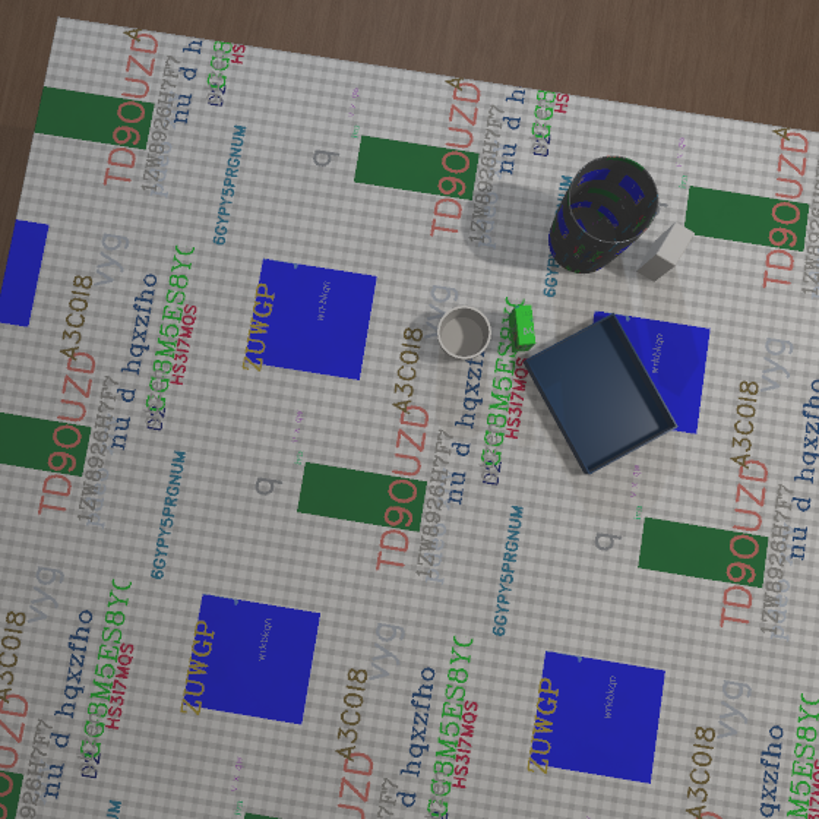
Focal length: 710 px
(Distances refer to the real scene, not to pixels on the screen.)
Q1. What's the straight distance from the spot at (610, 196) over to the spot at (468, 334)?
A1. 0.209 meters

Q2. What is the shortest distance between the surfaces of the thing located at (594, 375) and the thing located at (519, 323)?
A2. 0.008 meters

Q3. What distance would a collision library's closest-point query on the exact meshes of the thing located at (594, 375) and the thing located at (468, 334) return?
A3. 0.045 meters

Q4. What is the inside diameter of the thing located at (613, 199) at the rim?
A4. 0.083 meters

